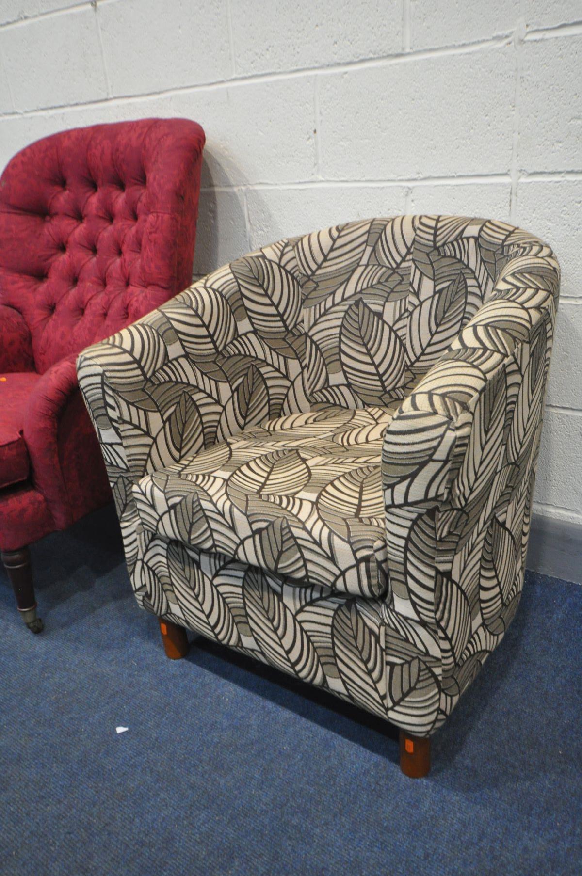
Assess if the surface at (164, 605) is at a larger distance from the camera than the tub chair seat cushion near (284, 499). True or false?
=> true
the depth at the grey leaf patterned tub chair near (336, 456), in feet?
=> 6.0 feet
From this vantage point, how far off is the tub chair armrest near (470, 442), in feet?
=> 4.8 feet
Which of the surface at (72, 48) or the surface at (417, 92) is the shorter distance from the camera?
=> the surface at (417, 92)
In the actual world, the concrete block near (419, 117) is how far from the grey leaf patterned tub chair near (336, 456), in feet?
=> 2.6 feet
